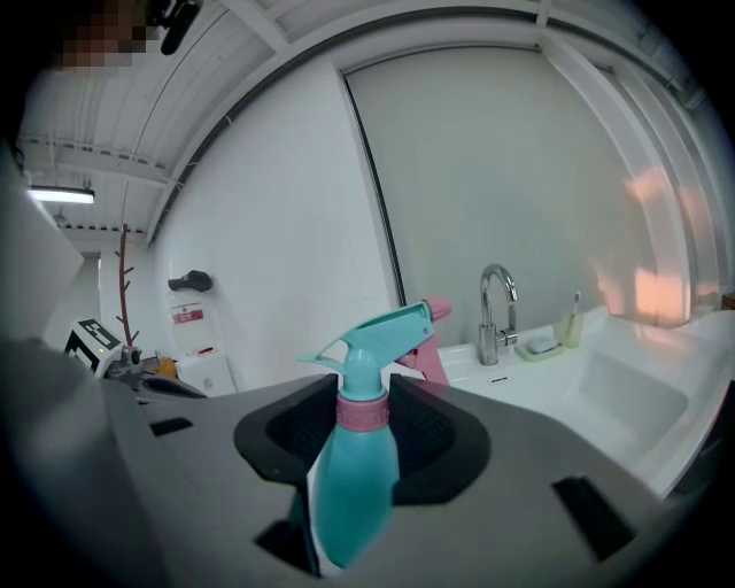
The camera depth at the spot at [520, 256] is 20.8 inches.
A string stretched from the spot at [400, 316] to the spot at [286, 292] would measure 26.2 inches.
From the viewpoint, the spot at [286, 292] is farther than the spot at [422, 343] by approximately 22.1 inches.
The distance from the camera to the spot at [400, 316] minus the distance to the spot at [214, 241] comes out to -30.5 inches.
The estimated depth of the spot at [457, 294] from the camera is 23.9 inches.
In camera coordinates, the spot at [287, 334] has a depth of 26.7 inches.
